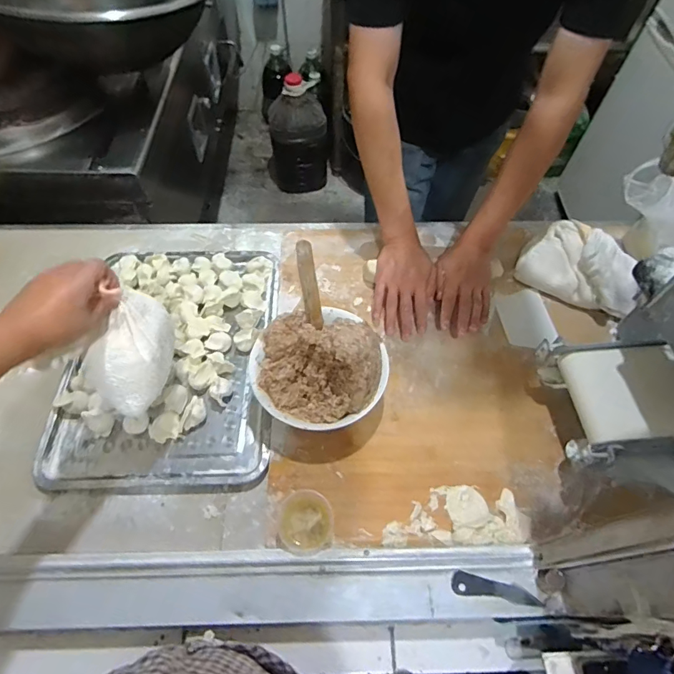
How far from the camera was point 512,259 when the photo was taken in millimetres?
818

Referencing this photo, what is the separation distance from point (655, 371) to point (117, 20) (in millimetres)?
1119

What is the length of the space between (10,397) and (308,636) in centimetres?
55.8

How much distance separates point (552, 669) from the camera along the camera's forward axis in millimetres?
460

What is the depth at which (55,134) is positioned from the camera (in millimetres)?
1045

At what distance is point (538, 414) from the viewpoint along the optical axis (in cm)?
65.0

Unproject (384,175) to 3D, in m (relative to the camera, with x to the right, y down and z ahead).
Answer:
(0.075, -0.259, 0.693)

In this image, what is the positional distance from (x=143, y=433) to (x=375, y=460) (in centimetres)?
34.7

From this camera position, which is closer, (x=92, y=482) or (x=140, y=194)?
(x=92, y=482)

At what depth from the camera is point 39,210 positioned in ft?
3.177

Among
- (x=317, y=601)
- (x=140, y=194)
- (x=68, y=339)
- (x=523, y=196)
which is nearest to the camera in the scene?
(x=68, y=339)

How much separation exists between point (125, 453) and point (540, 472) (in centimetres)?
59.4

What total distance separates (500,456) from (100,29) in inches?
43.62

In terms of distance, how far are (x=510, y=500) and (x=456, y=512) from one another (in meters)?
0.076

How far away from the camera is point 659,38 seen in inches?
55.66

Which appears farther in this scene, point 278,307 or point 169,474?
point 278,307

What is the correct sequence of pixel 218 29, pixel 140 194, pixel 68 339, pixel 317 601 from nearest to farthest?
pixel 68 339 → pixel 317 601 → pixel 140 194 → pixel 218 29

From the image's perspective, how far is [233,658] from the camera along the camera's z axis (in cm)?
40.9

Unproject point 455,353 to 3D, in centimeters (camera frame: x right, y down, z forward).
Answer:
(19.4, 2.7, 71.4)

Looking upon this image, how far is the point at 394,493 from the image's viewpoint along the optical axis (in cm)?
59.2

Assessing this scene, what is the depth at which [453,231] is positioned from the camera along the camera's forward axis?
2.852 ft

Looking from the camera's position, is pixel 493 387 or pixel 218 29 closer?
pixel 493 387

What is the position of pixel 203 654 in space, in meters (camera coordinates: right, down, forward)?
(-0.121, 0.289, 0.400)
